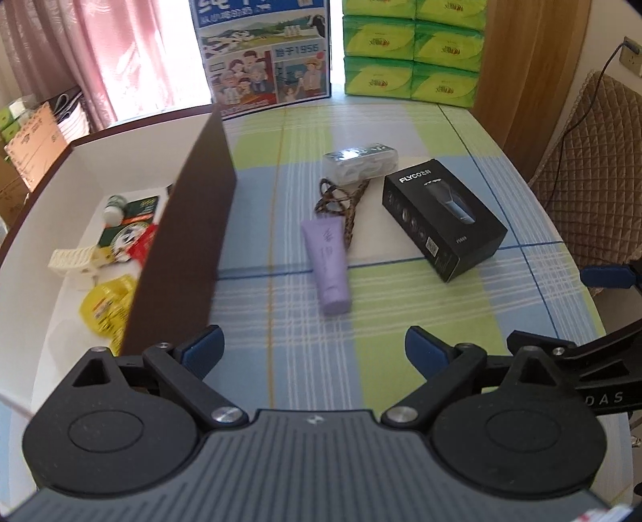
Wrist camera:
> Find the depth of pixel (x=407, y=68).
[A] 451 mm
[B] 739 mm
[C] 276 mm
A
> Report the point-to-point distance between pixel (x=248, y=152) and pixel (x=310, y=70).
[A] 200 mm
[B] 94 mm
A
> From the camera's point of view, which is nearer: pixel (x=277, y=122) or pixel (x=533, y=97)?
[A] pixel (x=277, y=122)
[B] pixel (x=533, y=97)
A
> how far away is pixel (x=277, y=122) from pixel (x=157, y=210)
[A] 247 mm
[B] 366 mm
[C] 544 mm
A
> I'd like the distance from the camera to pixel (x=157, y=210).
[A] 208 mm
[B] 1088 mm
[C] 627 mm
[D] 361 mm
D
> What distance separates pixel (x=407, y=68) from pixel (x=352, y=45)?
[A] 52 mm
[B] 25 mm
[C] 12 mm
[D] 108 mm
D
